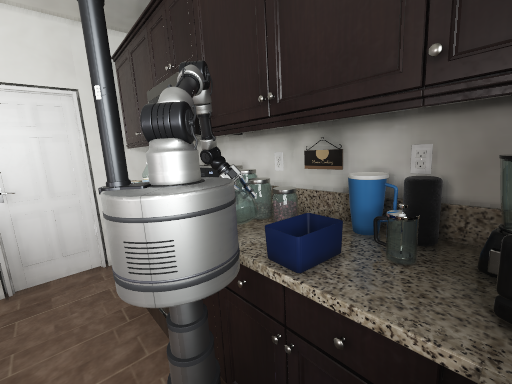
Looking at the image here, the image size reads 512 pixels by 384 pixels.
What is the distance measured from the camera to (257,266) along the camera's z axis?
0.866 m

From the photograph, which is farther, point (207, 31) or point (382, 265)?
point (207, 31)

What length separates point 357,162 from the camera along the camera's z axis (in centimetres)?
119.8

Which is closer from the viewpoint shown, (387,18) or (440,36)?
(440,36)

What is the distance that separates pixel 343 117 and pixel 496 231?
562 millimetres

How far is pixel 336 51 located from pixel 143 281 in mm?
931

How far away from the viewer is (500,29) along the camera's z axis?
56.6cm

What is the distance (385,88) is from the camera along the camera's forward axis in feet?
2.478

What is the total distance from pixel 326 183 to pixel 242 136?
0.775 metres

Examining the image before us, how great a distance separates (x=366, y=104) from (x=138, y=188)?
742 mm

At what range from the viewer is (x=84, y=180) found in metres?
2.807

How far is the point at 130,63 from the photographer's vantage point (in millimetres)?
2427

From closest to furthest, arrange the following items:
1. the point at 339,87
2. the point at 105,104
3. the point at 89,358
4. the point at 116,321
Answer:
the point at 105,104 < the point at 339,87 < the point at 89,358 < the point at 116,321

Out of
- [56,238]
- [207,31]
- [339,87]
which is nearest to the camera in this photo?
[339,87]

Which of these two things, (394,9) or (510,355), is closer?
(510,355)

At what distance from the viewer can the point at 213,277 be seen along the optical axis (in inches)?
23.18

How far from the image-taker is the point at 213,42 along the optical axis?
4.542 feet

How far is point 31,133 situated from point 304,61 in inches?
113.86

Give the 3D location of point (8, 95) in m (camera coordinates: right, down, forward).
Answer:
(-2.373, -0.925, 2.347)

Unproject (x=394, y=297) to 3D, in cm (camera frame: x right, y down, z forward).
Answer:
(35.5, 27.1, 62.8)

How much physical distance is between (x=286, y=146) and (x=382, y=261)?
90.0 cm

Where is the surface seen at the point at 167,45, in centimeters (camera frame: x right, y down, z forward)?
(-64.5, -106.7, 178.3)

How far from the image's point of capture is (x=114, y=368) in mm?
1541
